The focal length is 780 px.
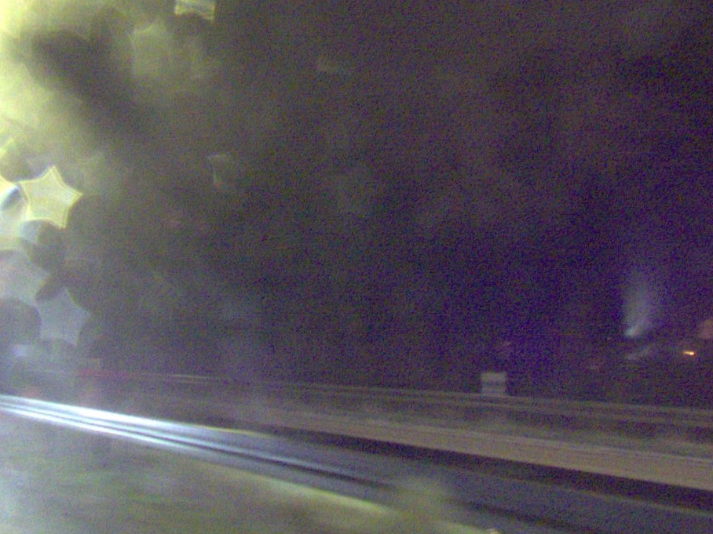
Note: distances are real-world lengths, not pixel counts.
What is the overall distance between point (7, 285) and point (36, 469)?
50.3 m

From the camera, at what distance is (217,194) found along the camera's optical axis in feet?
149

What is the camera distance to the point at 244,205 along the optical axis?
5282 cm

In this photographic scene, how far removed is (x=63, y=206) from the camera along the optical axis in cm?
5535

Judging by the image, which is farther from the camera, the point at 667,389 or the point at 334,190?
the point at 334,190

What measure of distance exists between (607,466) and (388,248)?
58.3ft

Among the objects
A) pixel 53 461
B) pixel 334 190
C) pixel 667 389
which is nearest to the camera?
pixel 53 461

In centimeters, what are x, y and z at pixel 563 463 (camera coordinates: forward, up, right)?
(1167, -283, 304)

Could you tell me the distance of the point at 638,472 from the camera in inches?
426

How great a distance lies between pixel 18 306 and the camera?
54051 millimetres

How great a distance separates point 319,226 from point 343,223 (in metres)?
3.88

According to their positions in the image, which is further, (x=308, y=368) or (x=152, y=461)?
(x=308, y=368)

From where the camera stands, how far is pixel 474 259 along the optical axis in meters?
57.4

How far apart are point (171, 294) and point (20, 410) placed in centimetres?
3522

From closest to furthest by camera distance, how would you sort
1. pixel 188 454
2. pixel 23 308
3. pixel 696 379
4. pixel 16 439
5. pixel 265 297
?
1. pixel 188 454
2. pixel 16 439
3. pixel 696 379
4. pixel 23 308
5. pixel 265 297

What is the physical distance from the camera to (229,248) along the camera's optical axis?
51074mm

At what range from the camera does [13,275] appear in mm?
62081

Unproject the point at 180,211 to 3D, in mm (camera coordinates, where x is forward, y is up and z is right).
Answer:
(45719, 3174, -10411)

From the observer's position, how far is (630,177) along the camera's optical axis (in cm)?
2645

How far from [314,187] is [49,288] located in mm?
32201

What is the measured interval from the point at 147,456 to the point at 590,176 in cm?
3975

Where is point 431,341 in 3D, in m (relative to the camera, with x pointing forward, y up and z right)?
(24.21, -2.25, 2.25)

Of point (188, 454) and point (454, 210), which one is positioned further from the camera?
point (454, 210)
